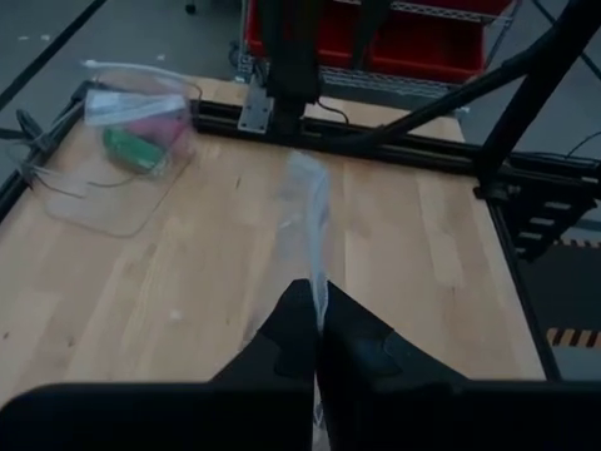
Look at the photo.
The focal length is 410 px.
Operator: For this image, is the surface at <438, 89> less than 100cm away from the camera?
Robot: No
Operator: For this image, is the surface at <129, 267> less than 40cm away from the camera?
Robot: No
Operator: For this image, is the surface at <347, 144> less than 30cm away from the camera?
Robot: No
Operator: For this image, is the surface at <279, 274> less than 69cm away from the camera?
Robot: Yes
